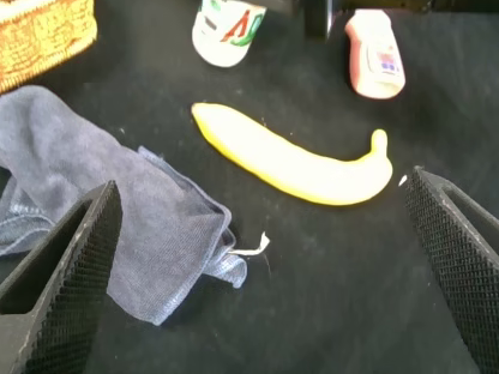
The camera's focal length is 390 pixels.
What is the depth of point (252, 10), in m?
0.291
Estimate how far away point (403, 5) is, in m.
0.250
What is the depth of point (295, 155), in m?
0.305
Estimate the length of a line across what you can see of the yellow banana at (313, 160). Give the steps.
Physical size ≈ 16.1 cm
Edges: (209, 144), (392, 173)
Apparent size = √((392 - 209)² + (173 - 144)²) = 185 px
